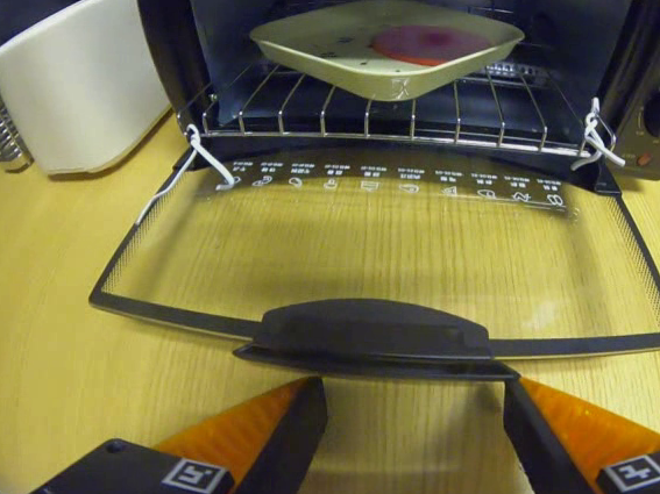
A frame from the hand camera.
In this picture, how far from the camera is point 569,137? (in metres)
0.183m

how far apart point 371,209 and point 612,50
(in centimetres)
16.8cm

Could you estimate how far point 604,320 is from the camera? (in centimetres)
14.8cm

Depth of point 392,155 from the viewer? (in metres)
0.241m

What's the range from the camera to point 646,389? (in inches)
4.7in

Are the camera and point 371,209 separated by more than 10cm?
yes

